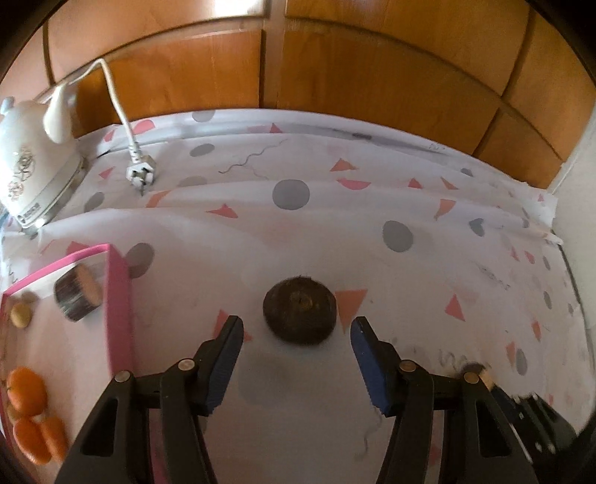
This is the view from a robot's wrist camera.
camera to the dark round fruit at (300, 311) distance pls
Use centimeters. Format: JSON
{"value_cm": 12.4}
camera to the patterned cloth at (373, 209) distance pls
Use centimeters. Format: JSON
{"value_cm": 19.2}
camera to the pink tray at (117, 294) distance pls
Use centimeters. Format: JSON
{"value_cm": 11.1}
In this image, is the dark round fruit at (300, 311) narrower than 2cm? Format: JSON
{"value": false}
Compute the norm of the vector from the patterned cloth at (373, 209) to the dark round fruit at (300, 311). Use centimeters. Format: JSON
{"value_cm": 12.0}
